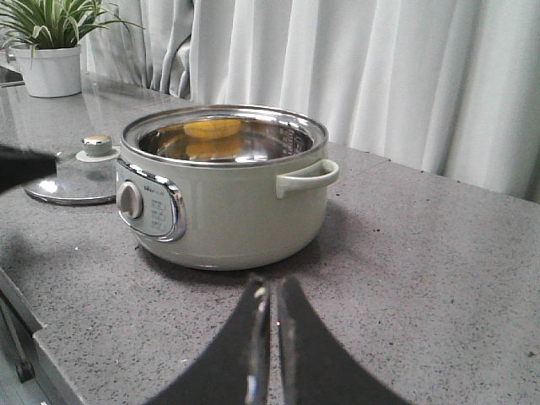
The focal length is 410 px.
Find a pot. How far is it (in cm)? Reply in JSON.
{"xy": [222, 185], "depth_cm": 38.8}
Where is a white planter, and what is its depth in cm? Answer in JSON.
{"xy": [51, 71], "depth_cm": 113.3}
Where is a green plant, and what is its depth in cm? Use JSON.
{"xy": [44, 24], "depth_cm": 111.1}
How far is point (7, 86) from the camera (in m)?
1.290
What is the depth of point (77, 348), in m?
0.352
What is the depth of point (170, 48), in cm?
115.6
